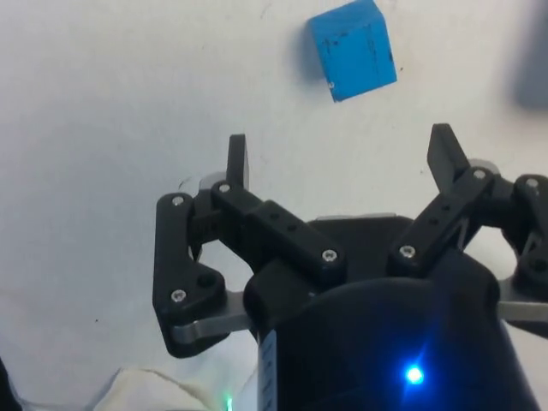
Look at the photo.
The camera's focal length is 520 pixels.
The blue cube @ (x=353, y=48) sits 36.8 cm from the camera.
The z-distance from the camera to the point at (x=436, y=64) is 43.3 cm.
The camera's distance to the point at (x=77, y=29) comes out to 40.0 cm.
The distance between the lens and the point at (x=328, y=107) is 45.0 cm.
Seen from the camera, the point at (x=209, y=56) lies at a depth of 41.8 cm.
